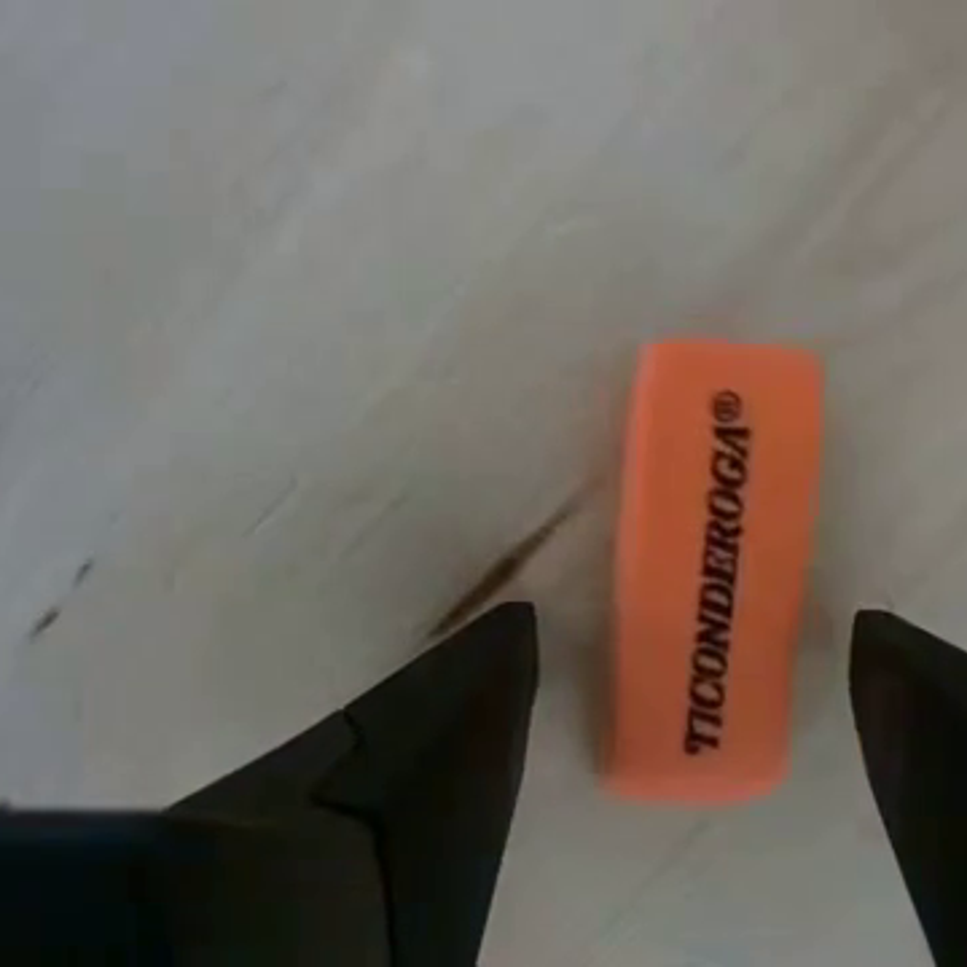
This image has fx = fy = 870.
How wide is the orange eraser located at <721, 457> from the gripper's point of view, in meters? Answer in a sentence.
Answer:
A gripper closing on the orange eraser located at <721, 457> needs an opening of about 0.020 meters.
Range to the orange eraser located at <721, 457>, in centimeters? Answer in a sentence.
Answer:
The depth of the orange eraser located at <721, 457> is 9.1 centimeters.
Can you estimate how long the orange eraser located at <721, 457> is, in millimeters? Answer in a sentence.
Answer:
The true length of the orange eraser located at <721, 457>, not its pixel size, is 50 millimeters.
